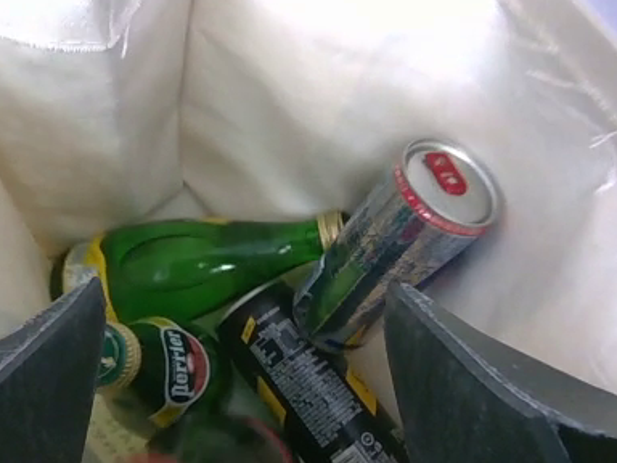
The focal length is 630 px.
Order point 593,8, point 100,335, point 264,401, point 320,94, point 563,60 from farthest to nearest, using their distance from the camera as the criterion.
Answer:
point 264,401 > point 320,94 > point 563,60 > point 593,8 > point 100,335

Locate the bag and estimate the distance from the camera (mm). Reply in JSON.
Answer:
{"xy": [285, 32], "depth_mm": 272}

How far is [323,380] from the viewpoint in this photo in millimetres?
372

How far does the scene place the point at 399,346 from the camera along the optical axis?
0.137 m

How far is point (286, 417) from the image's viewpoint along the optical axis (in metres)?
0.371

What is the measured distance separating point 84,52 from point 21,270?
0.150 metres

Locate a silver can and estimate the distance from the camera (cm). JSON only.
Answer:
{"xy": [402, 232], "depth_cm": 28.7}

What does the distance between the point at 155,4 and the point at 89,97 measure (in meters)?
0.046

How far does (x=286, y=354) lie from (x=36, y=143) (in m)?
0.189

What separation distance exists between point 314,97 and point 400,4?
6.4cm

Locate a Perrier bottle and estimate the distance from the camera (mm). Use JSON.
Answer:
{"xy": [153, 362], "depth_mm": 296}

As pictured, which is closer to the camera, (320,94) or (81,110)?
(81,110)

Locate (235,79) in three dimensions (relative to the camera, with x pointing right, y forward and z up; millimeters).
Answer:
(-36, 307, 75)

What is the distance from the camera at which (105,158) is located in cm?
30.8

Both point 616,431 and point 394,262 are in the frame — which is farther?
point 394,262

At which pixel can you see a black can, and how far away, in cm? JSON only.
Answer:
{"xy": [328, 413], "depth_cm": 36.4}

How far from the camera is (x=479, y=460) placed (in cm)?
9.2

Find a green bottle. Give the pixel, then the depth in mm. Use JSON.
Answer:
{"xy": [198, 262], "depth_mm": 393}

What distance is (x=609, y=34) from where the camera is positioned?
0.682 feet

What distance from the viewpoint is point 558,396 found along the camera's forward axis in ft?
0.279

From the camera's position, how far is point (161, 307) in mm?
384

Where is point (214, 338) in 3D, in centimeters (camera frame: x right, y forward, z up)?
(-5.9, 39.4, -6.7)
